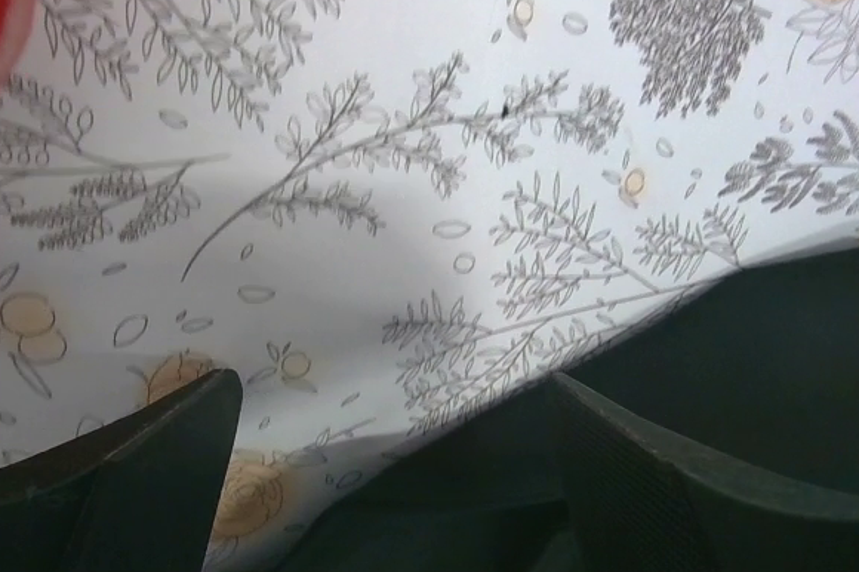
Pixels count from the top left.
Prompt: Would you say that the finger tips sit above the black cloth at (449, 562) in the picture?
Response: Yes

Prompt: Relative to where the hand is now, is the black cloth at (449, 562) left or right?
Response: Right

